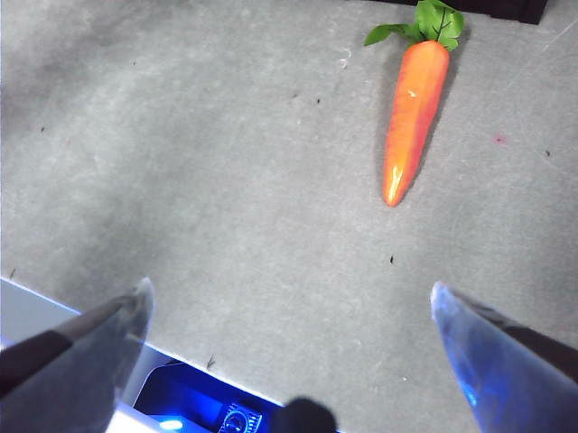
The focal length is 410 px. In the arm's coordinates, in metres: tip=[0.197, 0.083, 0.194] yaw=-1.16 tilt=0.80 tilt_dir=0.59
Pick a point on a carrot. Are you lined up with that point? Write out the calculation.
Carrot: at (438, 24)
Going straight down, the gripper lands at: (337, 350)
Error right in the image: about 0.096 m
Error up in the image: about 0.260 m
Image right, in the arm's axes = (cos(yaw), sin(yaw)) = (cos(-1.16), sin(-1.16)) = (0.399, -0.917)
Image up, in the arm's axes = (-sin(yaw), cos(yaw)) = (0.917, 0.399)
Move = error right * image right + error up * image up = 0.096 * (0.399, -0.917) + 0.260 * (0.917, 0.399) = (0.277, 0.016) m
New position = tip + move = (0.197, 0.083) + (0.277, 0.016) = (0.474, 0.099) m
Distance to move = sqrt(0.277^2 + 0.016^2) = 0.277 m
Lined up (within 0.02 m)? 0.277 >= 0.02, so no
